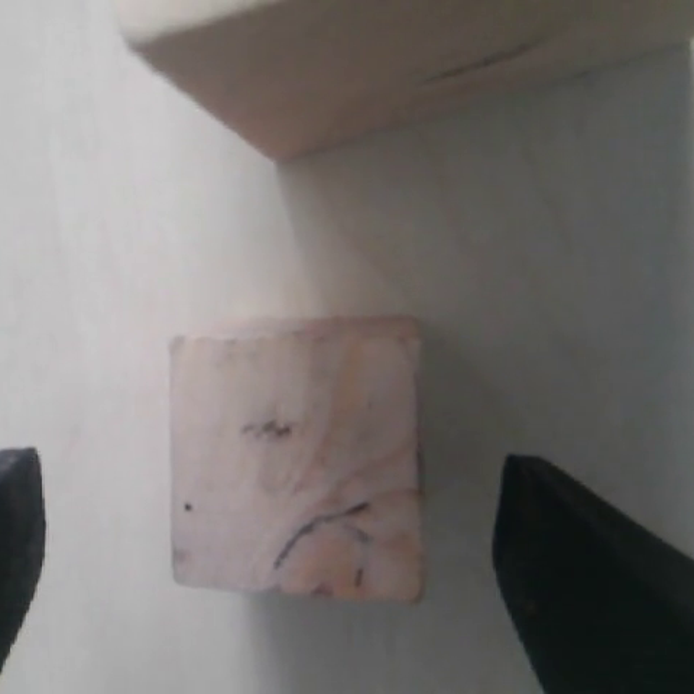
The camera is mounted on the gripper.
> Which ways, and how much each, should the gripper shift so its fingertips land on the smallest cube seen at <297, 499>?
0.2 centimeters right, 0.7 centimeters up, 0.8 centimeters back.
